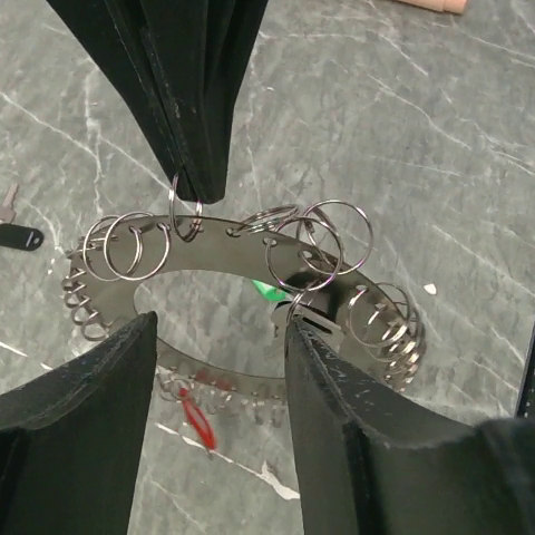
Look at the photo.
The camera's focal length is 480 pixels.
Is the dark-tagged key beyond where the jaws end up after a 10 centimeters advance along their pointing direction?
yes
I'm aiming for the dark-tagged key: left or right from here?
left
